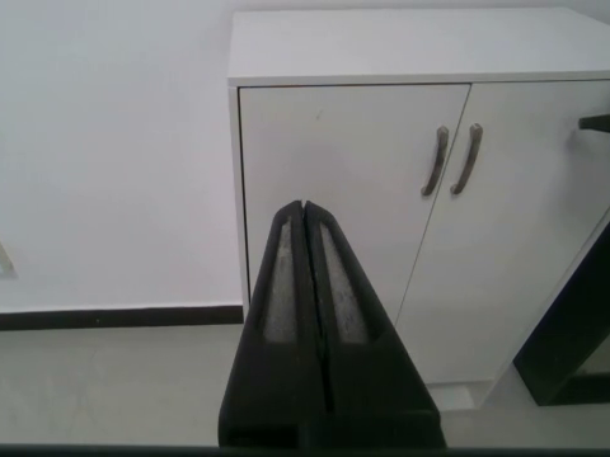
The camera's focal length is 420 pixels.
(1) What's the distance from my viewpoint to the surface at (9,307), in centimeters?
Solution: The depth is 90.9cm.
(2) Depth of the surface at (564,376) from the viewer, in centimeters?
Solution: It's about 81.1cm away.
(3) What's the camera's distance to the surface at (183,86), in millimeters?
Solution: Somewhere near 636mm.
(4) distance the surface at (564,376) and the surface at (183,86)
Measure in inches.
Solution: Estimated: 33.6in.
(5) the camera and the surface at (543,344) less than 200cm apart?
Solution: Yes.
